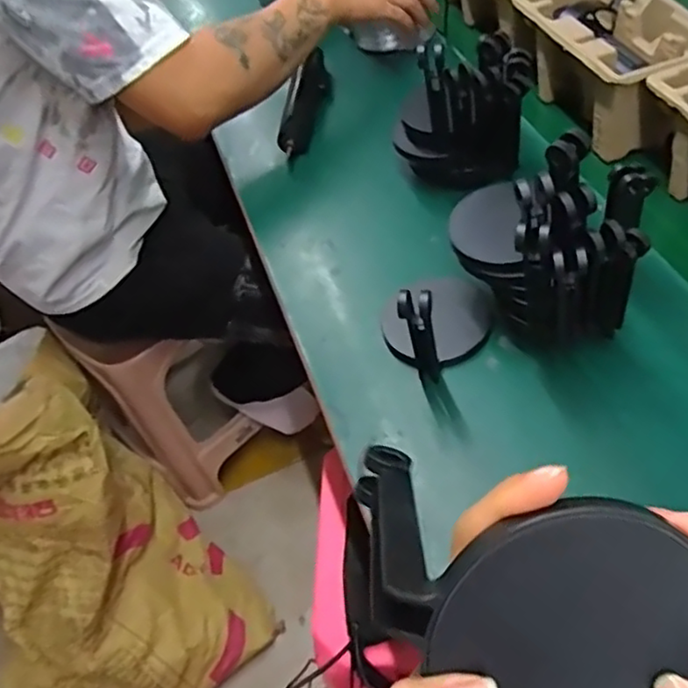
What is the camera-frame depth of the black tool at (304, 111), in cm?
81.3
